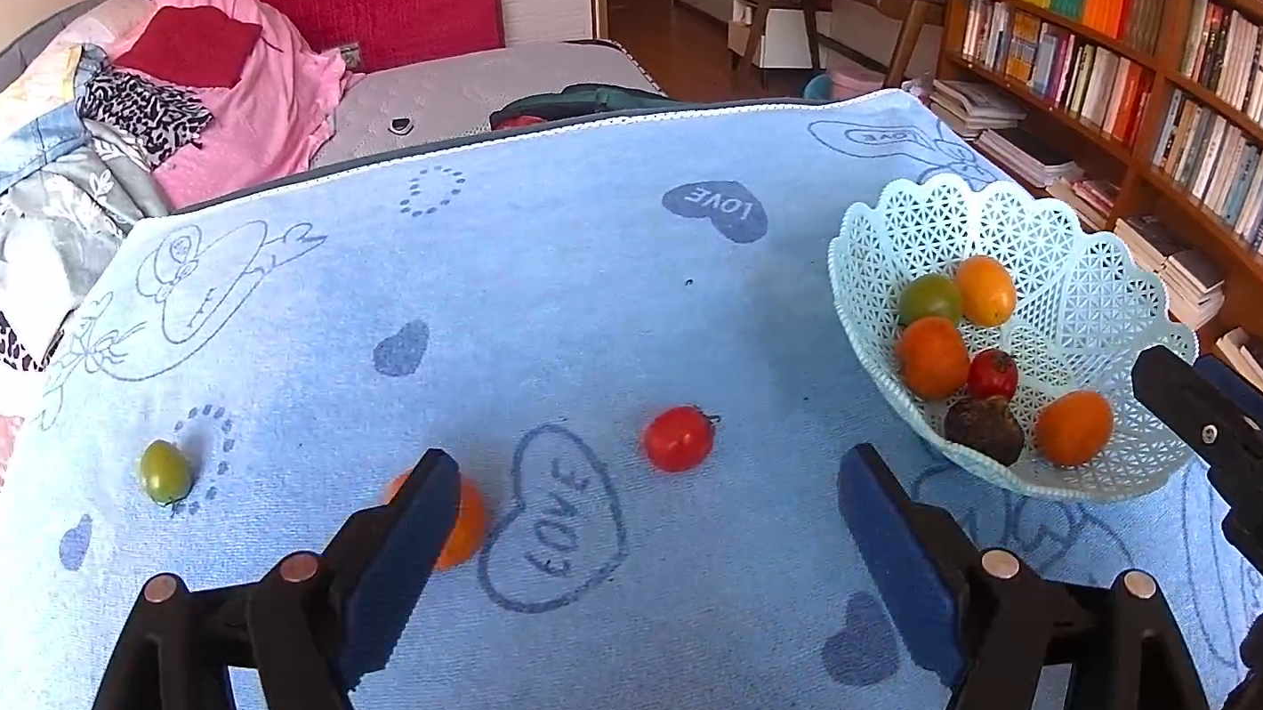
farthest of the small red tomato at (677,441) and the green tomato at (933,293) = the green tomato
